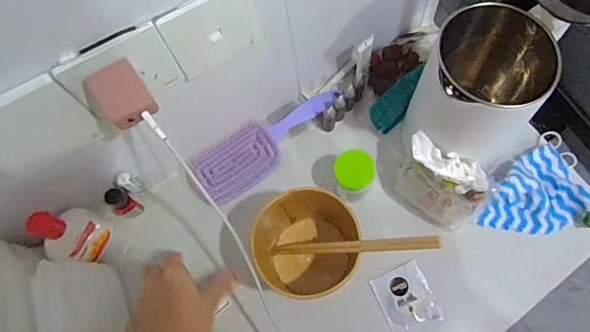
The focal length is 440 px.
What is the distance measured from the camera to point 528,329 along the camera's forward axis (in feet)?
4.022

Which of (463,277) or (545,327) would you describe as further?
(545,327)

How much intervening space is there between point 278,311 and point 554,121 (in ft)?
3.994

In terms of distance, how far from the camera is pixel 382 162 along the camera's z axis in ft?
1.946

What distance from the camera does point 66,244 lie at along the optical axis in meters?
0.529

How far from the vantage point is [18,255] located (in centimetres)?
51.5

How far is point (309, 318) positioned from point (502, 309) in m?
0.234

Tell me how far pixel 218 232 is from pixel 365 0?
0.349 meters

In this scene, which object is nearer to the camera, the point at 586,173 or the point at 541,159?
the point at 541,159

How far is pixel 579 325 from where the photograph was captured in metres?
1.208

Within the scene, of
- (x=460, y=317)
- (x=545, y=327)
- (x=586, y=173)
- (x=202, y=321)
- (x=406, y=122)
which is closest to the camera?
(x=202, y=321)

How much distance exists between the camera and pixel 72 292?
50.3 centimetres

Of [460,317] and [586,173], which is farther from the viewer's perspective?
[586,173]

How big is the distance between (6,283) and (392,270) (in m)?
0.411

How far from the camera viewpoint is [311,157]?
61.4 cm

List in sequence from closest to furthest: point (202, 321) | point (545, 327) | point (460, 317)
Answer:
point (202, 321) → point (460, 317) → point (545, 327)

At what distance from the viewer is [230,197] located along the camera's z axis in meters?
0.587

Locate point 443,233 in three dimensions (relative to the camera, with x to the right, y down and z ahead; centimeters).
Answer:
(19.2, 8.6, 54.6)

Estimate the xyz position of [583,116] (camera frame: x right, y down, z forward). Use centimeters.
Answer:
(89.5, -15.1, 124.7)

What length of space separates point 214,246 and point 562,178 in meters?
0.466

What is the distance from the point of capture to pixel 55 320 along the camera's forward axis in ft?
1.588

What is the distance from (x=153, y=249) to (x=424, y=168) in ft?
1.177

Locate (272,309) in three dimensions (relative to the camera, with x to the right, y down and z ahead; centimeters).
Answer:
(-2.3, 16.8, 53.4)
